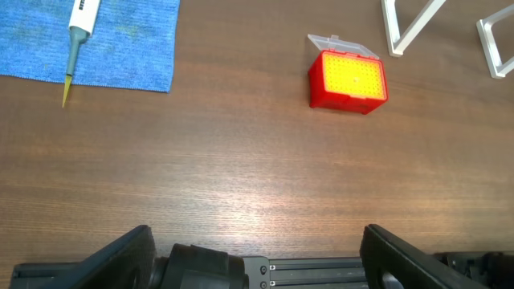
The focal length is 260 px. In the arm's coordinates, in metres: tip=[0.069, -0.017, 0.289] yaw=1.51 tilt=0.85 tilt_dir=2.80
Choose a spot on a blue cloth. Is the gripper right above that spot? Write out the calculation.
Blue cloth: at (127, 52)
Spot straight below the gripper: (200, 235)
Error right in the image ≈ -0.147 m
Error up in the image ≈ 0.281 m
Image right, in the arm's axes = (cos(yaw), sin(yaw)) = (cos(1.51), sin(1.51)) = (0.061, 0.998)
Image up, in the arm's axes = (-sin(yaw), cos(yaw)) = (-0.998, 0.061)
Move = error right * image right + error up * image up = -0.147 * (0.061, 0.998) + 0.281 * (-0.998, 0.061) = (-0.289, -0.130) m
Goal = tip + move = (0.069, -0.017) + (-0.289, -0.130) = (-0.220, -0.147) m
Length of the move = sqrt((-0.289)^2 + (-0.130)^2) = 0.317 m
Lined up (within 0.02 m)? 0.317 >= 0.02, so no
